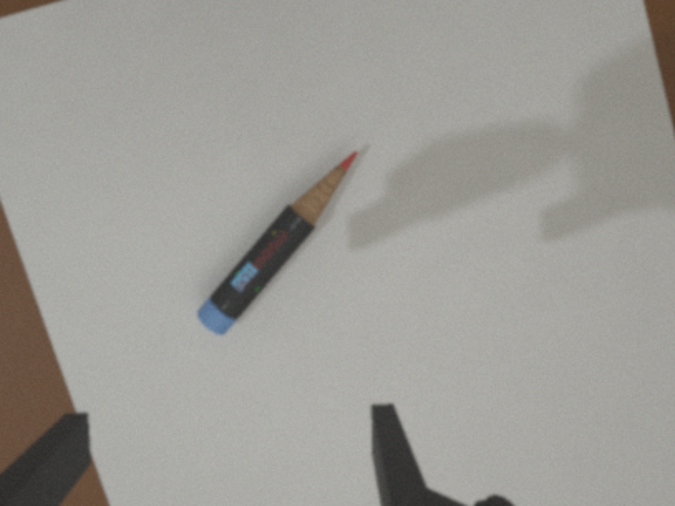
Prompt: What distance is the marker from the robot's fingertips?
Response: 10.7 cm

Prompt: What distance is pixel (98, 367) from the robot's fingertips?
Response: 14.6 cm

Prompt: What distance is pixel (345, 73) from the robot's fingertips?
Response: 17.4 cm

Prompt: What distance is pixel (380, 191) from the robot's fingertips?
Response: 14.7 cm

